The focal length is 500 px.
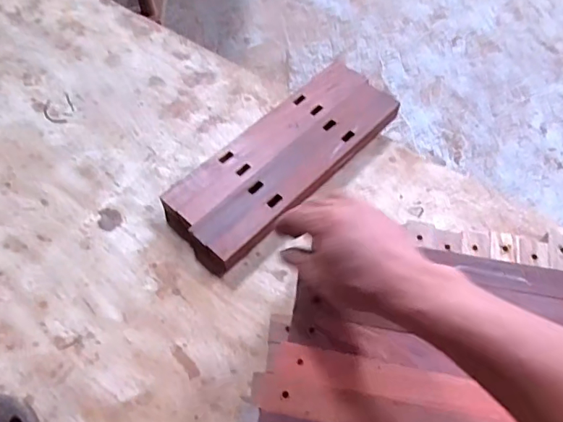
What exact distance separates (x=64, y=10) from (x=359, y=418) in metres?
0.75

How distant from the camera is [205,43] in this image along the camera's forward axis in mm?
1763

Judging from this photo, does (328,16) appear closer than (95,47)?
No

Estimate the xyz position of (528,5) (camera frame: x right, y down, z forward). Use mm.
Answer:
(899, -749, 1809)

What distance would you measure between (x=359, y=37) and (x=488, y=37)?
449 mm

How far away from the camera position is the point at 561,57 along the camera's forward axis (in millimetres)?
1693

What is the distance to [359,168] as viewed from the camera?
2.128 feet

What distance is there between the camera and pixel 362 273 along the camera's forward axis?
0.35m

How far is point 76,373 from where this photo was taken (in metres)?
0.51

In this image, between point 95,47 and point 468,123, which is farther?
point 468,123

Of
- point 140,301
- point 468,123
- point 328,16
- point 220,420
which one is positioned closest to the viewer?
point 220,420

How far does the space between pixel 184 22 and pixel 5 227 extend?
138.6 centimetres

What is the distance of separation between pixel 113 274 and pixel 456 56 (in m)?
1.53

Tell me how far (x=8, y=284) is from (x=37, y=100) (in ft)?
0.93

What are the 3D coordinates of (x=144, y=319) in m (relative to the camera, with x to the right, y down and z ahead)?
(-0.151, 0.119, 0.547)

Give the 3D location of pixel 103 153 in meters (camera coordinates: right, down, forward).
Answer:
(-0.235, -0.076, 0.657)

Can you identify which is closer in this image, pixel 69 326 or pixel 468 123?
pixel 69 326

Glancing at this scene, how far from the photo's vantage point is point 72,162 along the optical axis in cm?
64.8

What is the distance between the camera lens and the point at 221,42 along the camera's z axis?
1770 mm

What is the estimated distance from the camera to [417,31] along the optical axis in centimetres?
178.5

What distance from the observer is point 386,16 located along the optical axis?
1.83m

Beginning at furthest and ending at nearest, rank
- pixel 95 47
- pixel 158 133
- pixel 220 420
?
pixel 95 47 → pixel 158 133 → pixel 220 420

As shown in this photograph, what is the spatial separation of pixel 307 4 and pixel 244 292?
1547mm
